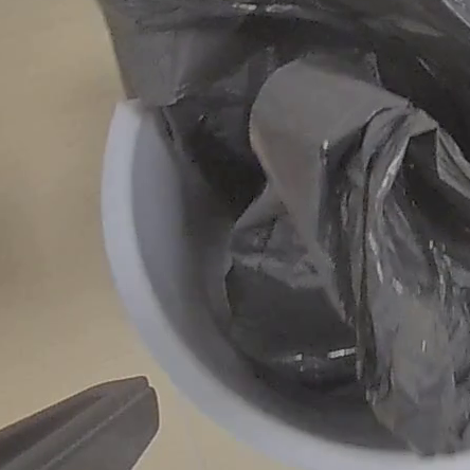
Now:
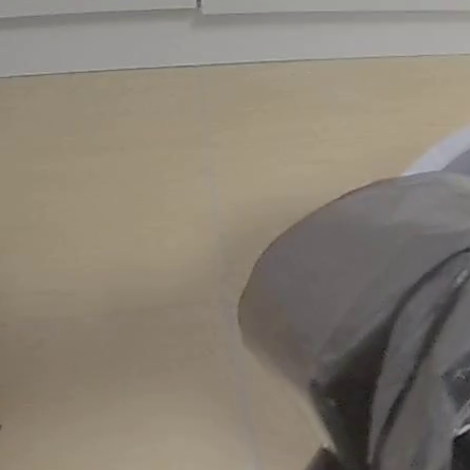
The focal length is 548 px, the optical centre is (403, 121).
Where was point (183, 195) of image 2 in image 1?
[76, 68]
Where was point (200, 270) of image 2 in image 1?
[94, 138]
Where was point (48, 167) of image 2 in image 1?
out of view
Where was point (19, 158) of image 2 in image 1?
out of view
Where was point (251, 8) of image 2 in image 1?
out of view
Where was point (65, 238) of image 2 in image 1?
out of view
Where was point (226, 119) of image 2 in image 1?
out of view
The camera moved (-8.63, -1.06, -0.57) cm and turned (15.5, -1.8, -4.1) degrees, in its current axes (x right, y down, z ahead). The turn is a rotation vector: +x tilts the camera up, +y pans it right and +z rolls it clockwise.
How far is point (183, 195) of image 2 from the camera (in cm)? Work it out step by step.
Match in image 1: (76, 68)
Lens distortion: too large to triangulate
Estimated depth ≈ 45.9 cm
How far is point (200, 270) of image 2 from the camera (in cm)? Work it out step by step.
Match in image 1: (94, 138)
Lens distortion: too large to triangulate
Estimated depth ≈ 41.9 cm
